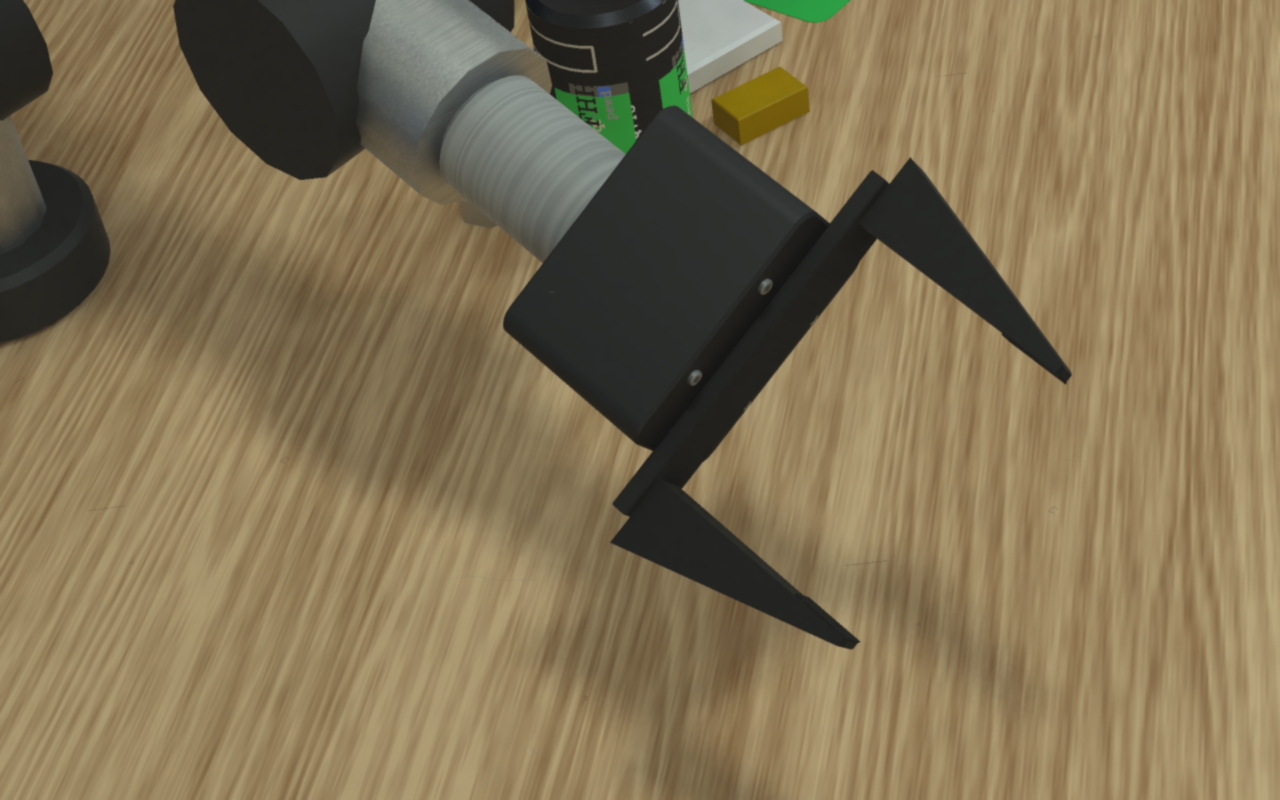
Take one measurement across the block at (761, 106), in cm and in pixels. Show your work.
Physical span ≈ 2.6 cm
Edge pixels: (749, 81), (772, 129)
Span in the image = √((772 - 749)² + (129 - 81)²) = 53 px
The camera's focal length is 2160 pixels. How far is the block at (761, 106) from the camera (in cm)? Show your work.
Distance = focal length × physical span / span in the image = 2160 × 2.6 / 53 = 106.0 cm
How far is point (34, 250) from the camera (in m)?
0.989
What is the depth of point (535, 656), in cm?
82.4
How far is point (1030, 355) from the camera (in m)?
0.619
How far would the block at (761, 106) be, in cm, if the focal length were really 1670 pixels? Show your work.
Distance = focal length × physical span / span in the image = 1670 × 2.6 / 53 = 81.9 cm
